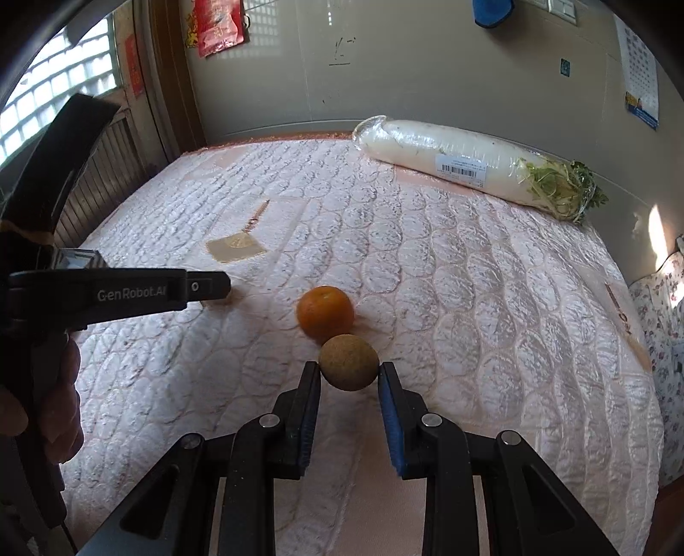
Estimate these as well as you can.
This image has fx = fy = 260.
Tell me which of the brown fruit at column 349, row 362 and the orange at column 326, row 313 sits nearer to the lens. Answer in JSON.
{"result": "brown fruit"}
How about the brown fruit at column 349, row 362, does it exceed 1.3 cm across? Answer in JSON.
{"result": true}
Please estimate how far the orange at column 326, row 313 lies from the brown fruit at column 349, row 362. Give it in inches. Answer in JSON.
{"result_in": 1.5}
